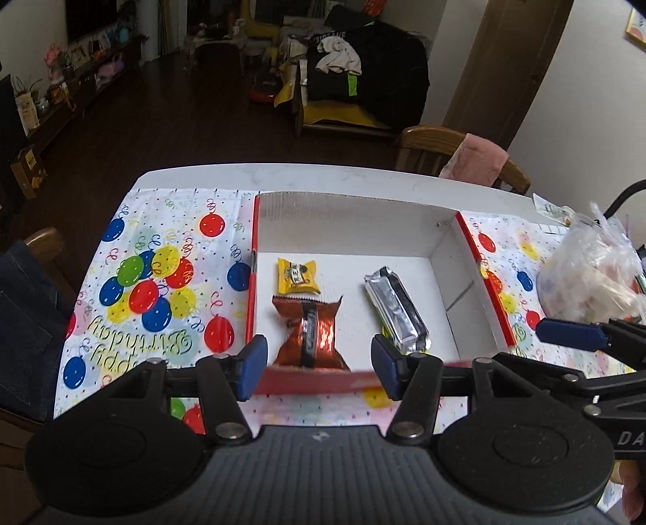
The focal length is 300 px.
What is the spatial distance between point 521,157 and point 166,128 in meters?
2.260

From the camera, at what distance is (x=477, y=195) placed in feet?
2.040

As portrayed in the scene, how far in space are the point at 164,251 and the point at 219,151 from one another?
5.194 feet

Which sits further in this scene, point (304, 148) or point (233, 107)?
point (233, 107)

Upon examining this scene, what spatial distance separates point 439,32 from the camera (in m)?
1.401

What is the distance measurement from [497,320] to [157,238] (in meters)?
0.479

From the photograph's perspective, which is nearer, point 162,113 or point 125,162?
point 125,162

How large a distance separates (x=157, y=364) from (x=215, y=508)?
63 millimetres

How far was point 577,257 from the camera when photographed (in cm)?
37.1

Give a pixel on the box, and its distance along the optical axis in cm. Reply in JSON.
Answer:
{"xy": [355, 226], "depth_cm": 40.5}

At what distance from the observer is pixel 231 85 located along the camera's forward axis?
2.473 meters

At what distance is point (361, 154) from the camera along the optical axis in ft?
6.295

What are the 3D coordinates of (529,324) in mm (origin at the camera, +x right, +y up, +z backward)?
(360, -94, -421)

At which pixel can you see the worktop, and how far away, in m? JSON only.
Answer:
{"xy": [323, 176], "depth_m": 0.561}

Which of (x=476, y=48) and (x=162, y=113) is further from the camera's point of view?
(x=162, y=113)

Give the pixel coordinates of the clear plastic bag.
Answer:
(594,279)

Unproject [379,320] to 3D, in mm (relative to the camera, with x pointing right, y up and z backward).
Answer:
(80, -68, -390)

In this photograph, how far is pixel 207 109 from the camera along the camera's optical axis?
2.105 meters

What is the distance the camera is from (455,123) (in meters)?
2.043

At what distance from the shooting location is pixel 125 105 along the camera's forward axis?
2.108 meters
